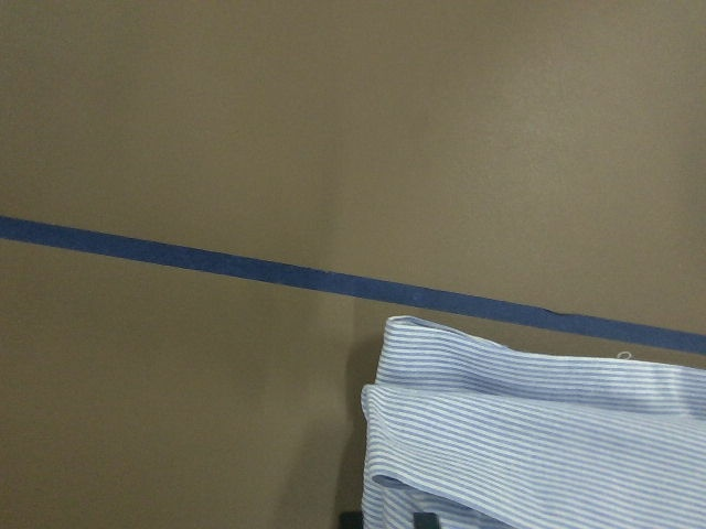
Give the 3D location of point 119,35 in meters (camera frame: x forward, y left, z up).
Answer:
(0.250, 0.114, 0.113)

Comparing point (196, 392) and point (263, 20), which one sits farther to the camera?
point (263, 20)

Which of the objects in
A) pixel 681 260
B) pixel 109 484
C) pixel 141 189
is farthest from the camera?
pixel 681 260

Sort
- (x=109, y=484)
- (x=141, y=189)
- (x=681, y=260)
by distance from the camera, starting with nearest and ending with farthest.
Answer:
(x=109, y=484), (x=141, y=189), (x=681, y=260)

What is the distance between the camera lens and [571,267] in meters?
0.26

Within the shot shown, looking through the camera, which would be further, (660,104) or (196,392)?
(660,104)

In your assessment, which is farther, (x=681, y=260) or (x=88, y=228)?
(x=681, y=260)

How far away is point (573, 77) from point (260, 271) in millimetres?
191

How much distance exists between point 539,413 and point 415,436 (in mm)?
58

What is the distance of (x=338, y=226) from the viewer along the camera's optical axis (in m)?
0.25

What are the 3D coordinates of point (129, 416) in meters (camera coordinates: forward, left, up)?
(0.224, 0.098, -0.065)

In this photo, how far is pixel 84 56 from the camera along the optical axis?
0.25 meters

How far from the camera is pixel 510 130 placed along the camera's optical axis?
0.861 ft

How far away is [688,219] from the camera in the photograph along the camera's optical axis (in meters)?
0.27

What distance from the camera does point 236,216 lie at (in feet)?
0.80

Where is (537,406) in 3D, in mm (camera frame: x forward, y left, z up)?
(223, -80, -60)

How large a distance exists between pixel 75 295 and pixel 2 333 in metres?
0.03

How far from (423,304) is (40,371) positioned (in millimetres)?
173

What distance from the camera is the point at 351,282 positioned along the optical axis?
24.3 centimetres

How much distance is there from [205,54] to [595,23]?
0.676 feet

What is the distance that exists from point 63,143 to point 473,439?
0.23m

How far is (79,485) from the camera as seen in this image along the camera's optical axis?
217mm

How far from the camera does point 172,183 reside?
242mm
